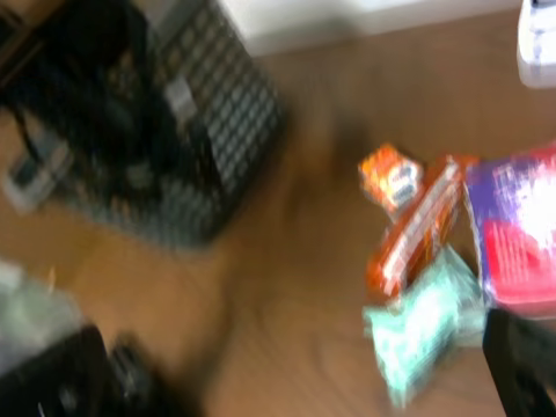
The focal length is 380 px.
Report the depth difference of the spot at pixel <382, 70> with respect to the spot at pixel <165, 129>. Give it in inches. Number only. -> 9.9
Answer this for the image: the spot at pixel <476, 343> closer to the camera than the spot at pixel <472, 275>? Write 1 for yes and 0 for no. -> 1
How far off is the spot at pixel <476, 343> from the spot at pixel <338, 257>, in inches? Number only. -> 15.3
